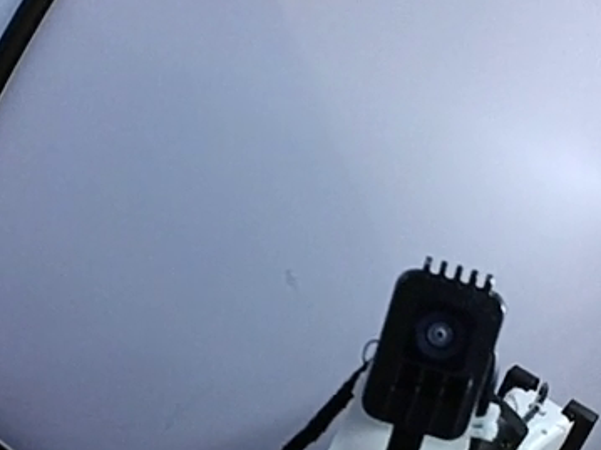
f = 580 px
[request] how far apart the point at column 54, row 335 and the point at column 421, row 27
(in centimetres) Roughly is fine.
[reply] about 64 centimetres
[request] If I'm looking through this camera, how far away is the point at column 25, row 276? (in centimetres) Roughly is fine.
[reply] about 75 centimetres
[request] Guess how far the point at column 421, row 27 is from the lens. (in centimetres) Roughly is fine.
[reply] about 69 centimetres
